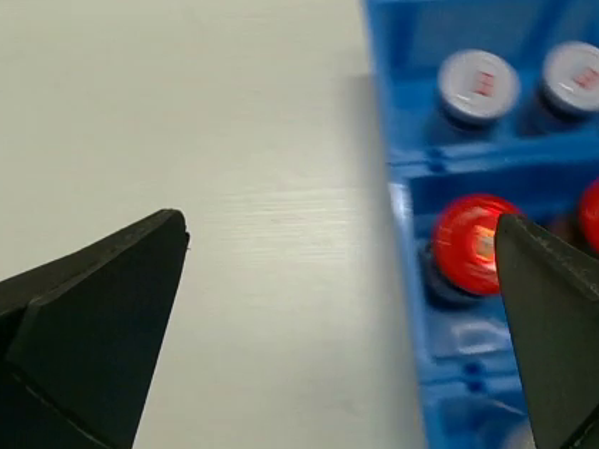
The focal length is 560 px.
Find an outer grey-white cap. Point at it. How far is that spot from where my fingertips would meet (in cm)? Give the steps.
Where the fingertips would meet: at (337, 225), depth ≈ 14.9 cm
Outer grey-white cap: at (477, 84), depth ≈ 45.0 cm
Forward = object depth − fingertip depth = 45.0 − 14.9 = 30.1 cm
Right of the fingertips ≈ 10.2 cm
Down from the fingertips ≈ -7.9 cm
Straight-line distance = √(forward² + right² + down²) = √(30.1² + 10.2² + (-7.9)²) = 32.7 cm
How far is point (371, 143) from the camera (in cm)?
54.0
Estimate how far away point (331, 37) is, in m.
0.58
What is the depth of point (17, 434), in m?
0.08
